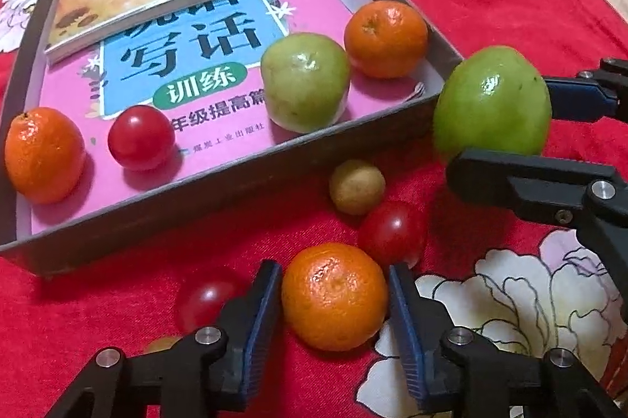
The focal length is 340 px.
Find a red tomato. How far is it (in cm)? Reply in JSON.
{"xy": [393, 231], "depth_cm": 12.7}
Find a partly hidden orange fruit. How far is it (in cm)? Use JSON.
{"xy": [334, 286], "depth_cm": 10.7}
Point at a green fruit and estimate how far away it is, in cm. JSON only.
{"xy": [495, 98], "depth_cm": 10.1}
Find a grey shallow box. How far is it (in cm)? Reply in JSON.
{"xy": [86, 239], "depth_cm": 10.1}
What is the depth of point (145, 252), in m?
0.12
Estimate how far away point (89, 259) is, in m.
0.11
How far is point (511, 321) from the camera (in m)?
0.13
